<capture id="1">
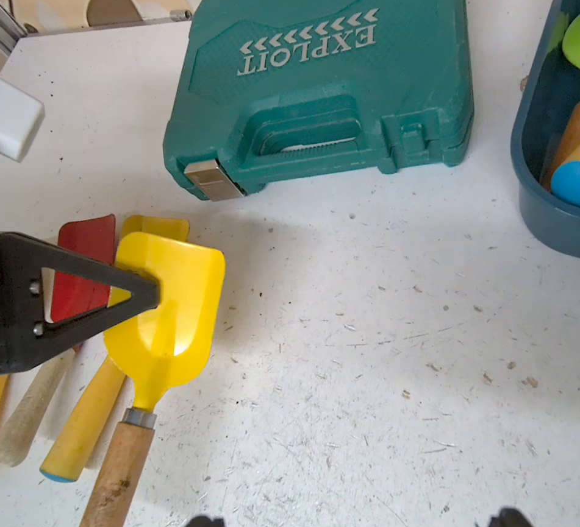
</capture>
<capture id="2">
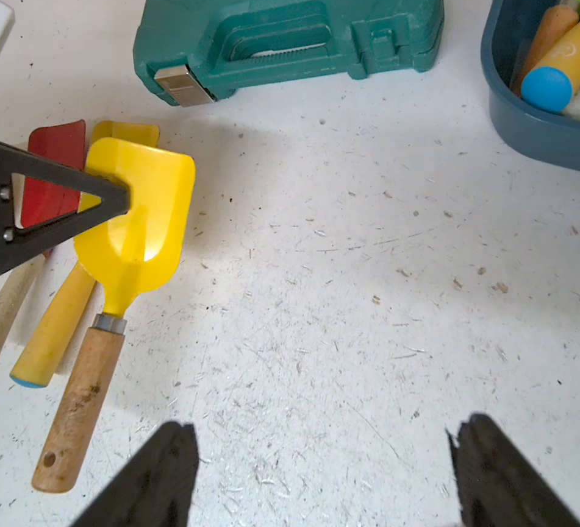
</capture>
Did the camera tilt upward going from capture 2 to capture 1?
Yes

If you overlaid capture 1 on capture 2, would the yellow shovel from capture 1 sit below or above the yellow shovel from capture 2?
Below

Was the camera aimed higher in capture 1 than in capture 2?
Yes

